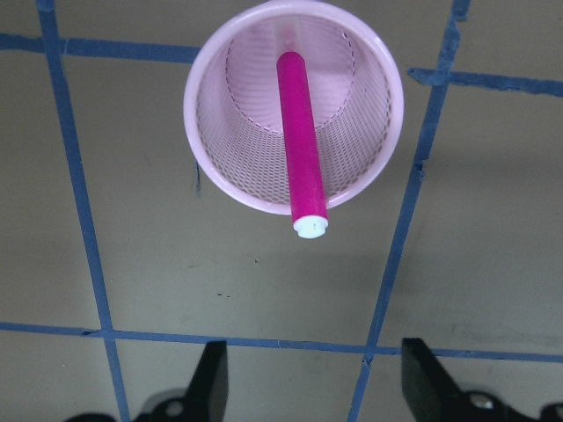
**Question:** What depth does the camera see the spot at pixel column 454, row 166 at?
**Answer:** ~0.286 metres.

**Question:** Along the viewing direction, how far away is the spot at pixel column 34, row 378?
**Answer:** ~0.403 metres.

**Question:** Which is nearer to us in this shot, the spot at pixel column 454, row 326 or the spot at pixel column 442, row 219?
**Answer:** The spot at pixel column 442, row 219.

